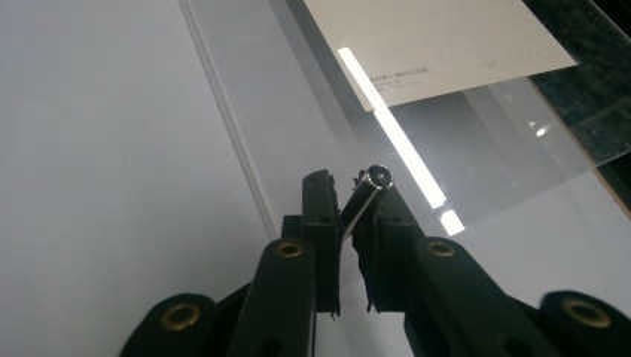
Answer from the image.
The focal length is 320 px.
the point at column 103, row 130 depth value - 11 centimetres
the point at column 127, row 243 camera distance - 10 centimetres
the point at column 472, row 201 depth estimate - 20 centimetres
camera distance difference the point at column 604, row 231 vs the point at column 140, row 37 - 14 centimetres
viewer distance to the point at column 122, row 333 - 9 centimetres
